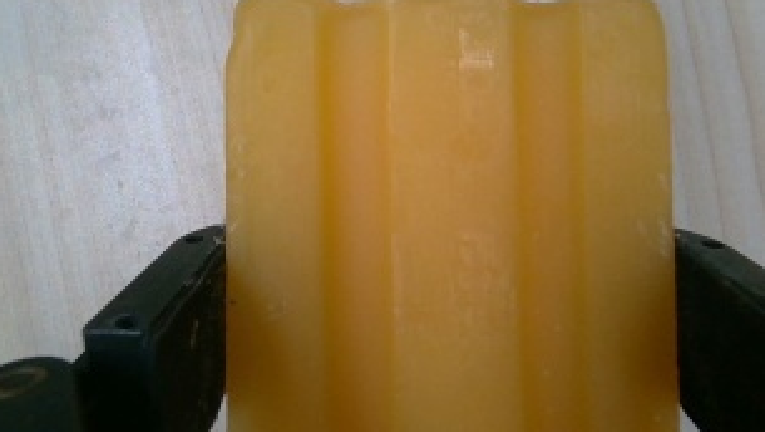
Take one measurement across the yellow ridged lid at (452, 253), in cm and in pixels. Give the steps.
Actual size ≈ 6.5 cm
Opposite edges: (229, 253), (673, 253)
Apparent size = 673 - 229 = 444 px
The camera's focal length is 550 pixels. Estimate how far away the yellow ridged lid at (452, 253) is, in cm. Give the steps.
Distance = focal length * actual size / apparent size = 550 * 6.5 / 444 = 8.1 cm
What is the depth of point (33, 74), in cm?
17.0
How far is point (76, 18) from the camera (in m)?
0.171
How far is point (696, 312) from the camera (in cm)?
8.0
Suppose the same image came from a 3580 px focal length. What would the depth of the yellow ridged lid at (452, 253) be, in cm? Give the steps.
Distance = focal length * actual size / apparent size = 3580 * 6.5 / 444 = 52.4 cm
